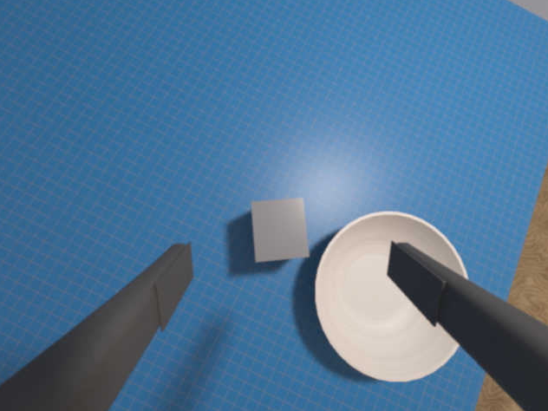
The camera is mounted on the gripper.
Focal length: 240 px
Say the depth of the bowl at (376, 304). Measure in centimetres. 27.3 centimetres
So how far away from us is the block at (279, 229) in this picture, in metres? 0.219 metres
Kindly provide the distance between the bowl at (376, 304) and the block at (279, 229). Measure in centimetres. 15.4 centimetres
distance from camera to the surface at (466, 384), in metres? 0.273 metres
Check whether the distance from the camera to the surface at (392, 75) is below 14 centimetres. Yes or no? no
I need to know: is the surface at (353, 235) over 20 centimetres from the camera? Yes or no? yes
